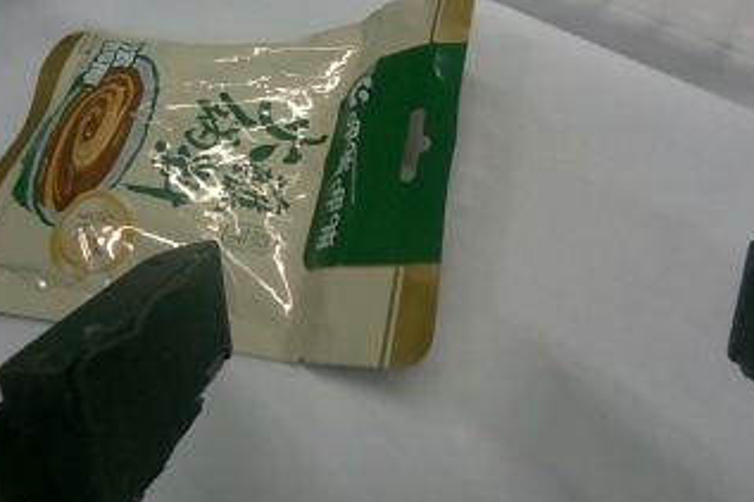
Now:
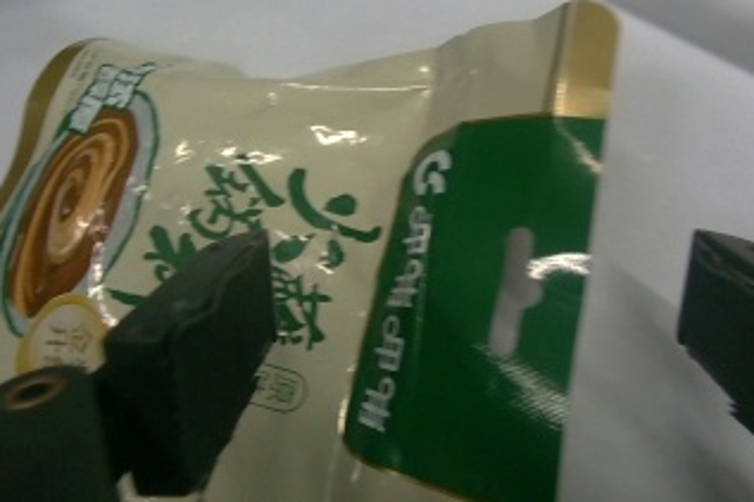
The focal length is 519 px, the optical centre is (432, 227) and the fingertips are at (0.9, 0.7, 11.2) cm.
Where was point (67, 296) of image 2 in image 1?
[92, 192]
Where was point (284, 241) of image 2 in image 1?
[258, 147]
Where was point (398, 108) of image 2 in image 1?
[338, 60]
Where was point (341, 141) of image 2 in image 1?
[297, 82]
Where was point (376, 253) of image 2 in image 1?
[324, 150]
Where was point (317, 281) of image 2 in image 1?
[282, 172]
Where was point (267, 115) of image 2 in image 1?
[242, 66]
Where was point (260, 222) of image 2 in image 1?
[238, 137]
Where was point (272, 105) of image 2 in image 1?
[245, 60]
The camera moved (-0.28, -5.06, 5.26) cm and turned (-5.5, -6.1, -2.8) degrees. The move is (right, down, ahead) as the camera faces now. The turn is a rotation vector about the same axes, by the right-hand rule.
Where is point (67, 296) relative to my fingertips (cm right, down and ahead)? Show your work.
In image 1: (92, 192)
Lens distortion: small
Without the rotation = (92, 192) rotated by (5.5, 6.1, 2.8) degrees = (166, 131)
Shift in y = 131 - 296 = -165 px
Pixels from centre = 131 - 227 = -96 px
Depth = (focal length * move down - pixels from centre * move ahead) / shift = (519 * (-5.06) - (-96) * 5.26) / (-165) = (-2626.14 - (-504.96)) / (-165) = -2121.18 / (-165) = 12.9 cm
Right of the camera = (x - centre x) * depth / focal length = (67 - 432) * 12.9 / 519 = -9.1 cm
Down from the camera = (y - centre y) * depth / focal length = (296 - 227) * 12.9 / 519 = 1.7 cm
Offset = (right, down, depth) - fingertips = (-9.1, 1.7, 12.9) - (0.9, 0.7, 11.2) = (-10.0, 1.0, 1.7) cm
Between the fingers? no
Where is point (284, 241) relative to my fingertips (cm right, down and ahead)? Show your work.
In image 1: (258, 147)
Lens distortion: small
Without the rotation = (258, 147) rotated by (5.5, 6.1, 2.8) degrees = (320, 91)
Shift in y = 91 - 241 = -150 px
Pixels from centre = 91 - 227 = -136 px
Depth = (focal length * move down - pixels from centre * move ahead) / shift = (519 * (-5.06) - (-136) * 5.26) / (-150) = (-2626.14 - (-715.36)) / (-150) = -1910.78 / (-150) = 12.7 cm
Right of the camera = (x - centre x) * depth / focal length = (284 - 432) * 12.7 / 519 = -3.6 cm
Down from the camera = (y - centre y) * depth / focal length = (241 - 227) * 12.7 / 519 = 0.3 cm
Offset = (right, down, depth) - fingertips = (-3.6, 0.3, 12.7) - (0.9, 0.7, 11.2) = (-4.5, -0.4, 1.5) cm
Between the fingers? no
